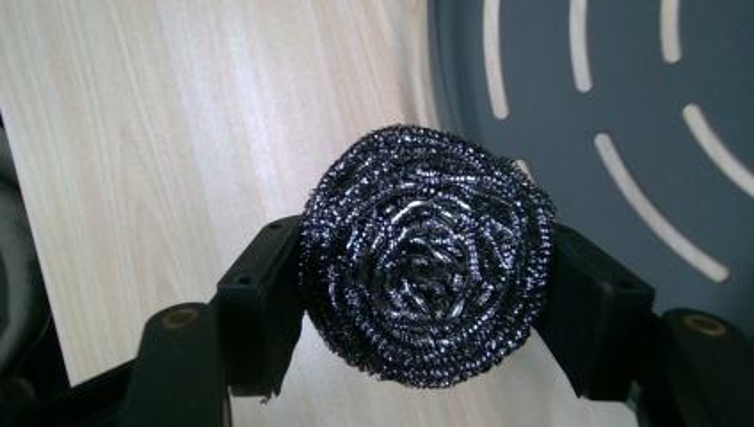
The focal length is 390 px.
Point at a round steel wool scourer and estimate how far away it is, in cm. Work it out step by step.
Location: (427, 217)
Edge pixels: (393, 380), (454, 136)
Size in the image = sqrt((454 - 393)^2 + (380 - 136)^2) = 252 px
Physical size: about 4.6 cm
Depth = focal length * physical size / size in the image = 390 * 4.6 / 252 = 7.1 cm
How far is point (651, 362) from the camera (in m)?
0.060
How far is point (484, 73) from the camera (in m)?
0.187
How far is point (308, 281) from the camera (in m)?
0.075
